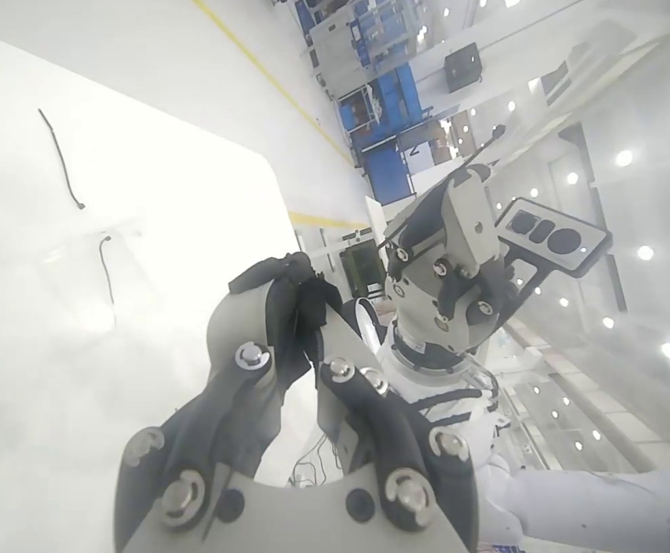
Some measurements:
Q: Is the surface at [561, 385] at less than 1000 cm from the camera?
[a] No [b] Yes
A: b
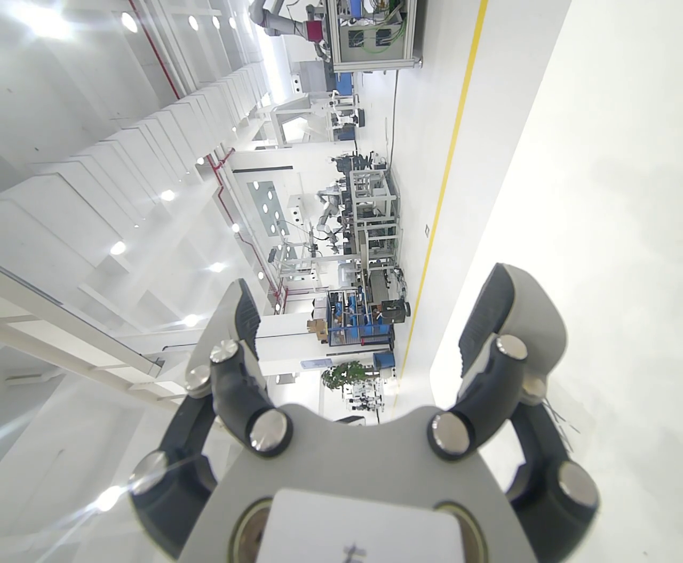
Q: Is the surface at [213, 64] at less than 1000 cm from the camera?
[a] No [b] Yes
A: b
